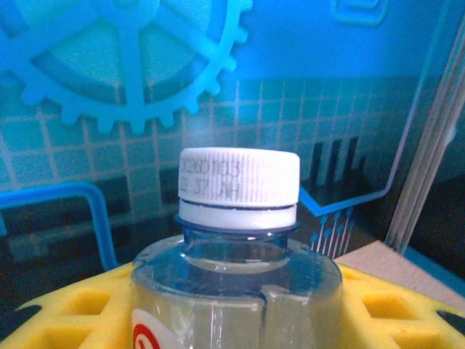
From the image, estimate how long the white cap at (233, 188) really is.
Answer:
1.2 inches
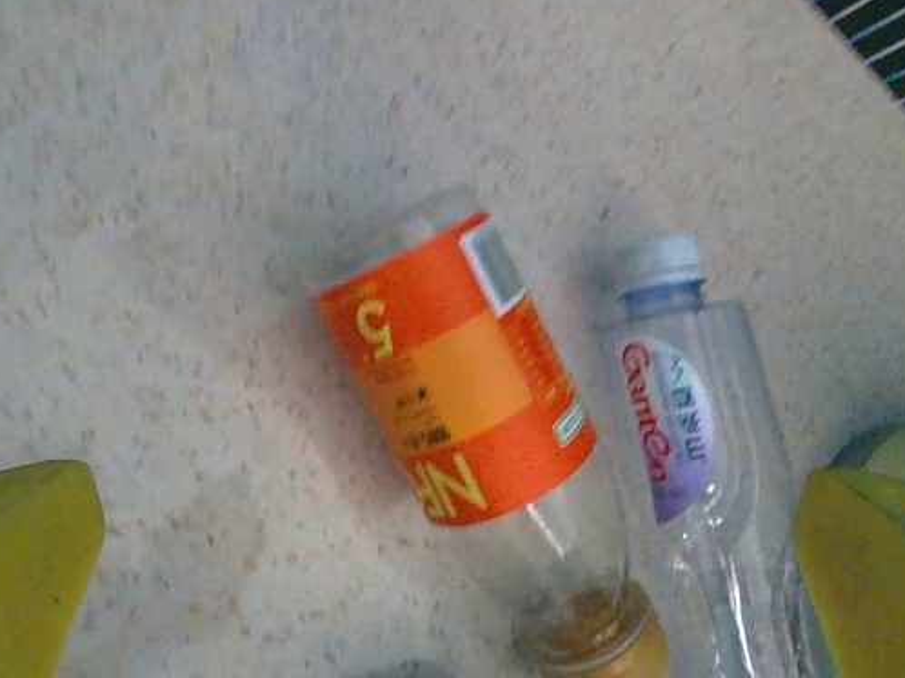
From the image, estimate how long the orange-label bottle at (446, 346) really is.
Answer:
2.9 inches
